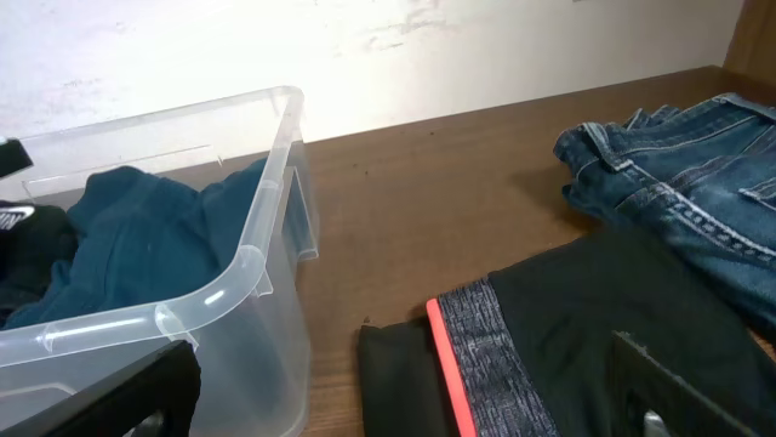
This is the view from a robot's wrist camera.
Q1. farther from the fingertips — the black garment near [405, 398] or the jeans near [674, 170]?
1) the black garment
2) the jeans
A1. 2

Q2. Which is farther from the robot gripper's fingertips: the teal garment near [160, 230], or the container near [198, 141]?
1) the teal garment
2) the container
A2. 2

